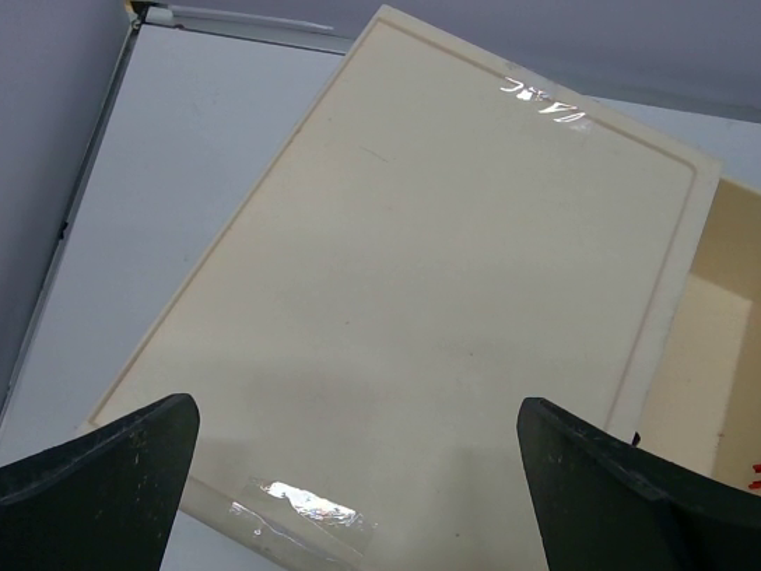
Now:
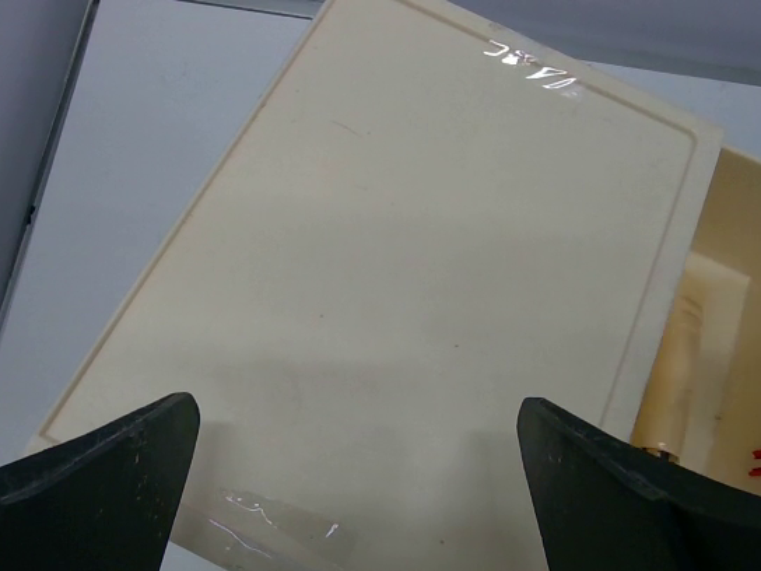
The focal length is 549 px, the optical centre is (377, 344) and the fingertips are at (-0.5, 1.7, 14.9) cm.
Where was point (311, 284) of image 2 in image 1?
[336, 298]
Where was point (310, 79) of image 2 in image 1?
[342, 109]
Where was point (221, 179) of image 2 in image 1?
[259, 198]
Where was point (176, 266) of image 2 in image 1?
[215, 277]
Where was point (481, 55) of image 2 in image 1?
[498, 90]
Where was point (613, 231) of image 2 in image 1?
[617, 255]
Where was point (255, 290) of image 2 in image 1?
[285, 302]
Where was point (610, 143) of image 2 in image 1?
[616, 173]
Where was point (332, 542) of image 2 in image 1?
[352, 530]
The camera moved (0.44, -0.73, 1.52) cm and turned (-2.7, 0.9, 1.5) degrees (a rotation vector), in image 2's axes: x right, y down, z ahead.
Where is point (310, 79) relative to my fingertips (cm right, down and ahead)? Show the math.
Same point in image 1: (342, 109)
Lens distortion: small
Without the rotation = (342, 109) rotated by (2.7, -0.9, -1.5) degrees = (326, 79)
Shift in x = 326 - 310 = 16 px
Pixels from centre = 326 - 377 = -51 px
Depth = (focal length × move right - pixels from centre × move ahead) / shift = (549 × 0.44 - (-51) × 1.52) / 16 = (241.56 - (-77.52)) / 16 = 319.08 / 16 = 19.9 cm
Right of the camera = (x - centre x) × depth / focal length = (310 - 377) × 19.9 / 549 = -2.4 cm
Down from the camera = (y - centre y) × depth / focal length = (79 - 344) × 19.9 / 549 = -9.6 cm
Offset = (right, down, depth) - fingertips = (-2.4, -9.6, 19.9) - (-0.5, 1.7, 14.9) = (-1.9, -11.3, 5.0) cm
Would closing now pinch that exact spot? no
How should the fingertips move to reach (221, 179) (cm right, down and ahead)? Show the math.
Same point in image 1: (259, 198)
Lens distortion: small
Without the rotation = (259, 198) rotated by (2.7, -0.9, -1.5) degrees = (244, 173)
Shift in x = 244 - 221 = 23 px
Pixels from centre = 244 - 377 = -133 px
Depth = (focal length × move right - pixels from centre × move ahead) / shift = (549 × 0.44 - (-133) × 1.52) / 23 = (241.56 - (-202.16)) / 23 = 443.72 / 23 = 19.3 cm
Right of the camera = (x - centre x) × depth / focal length = (221 - 377) × 19.3 / 549 = -5.5 cm
Down from the camera = (y - centre y) × depth / focal length = (179 - 344) × 19.3 / 549 = -5.8 cm
Offset = (right, down, depth) - fingertips = (-5.5, -5.8, 19.3) - (-0.5, 1.7, 14.9) = (-5.0, -7.5, 4.4) cm
Would closing now pinch that exact spot? no
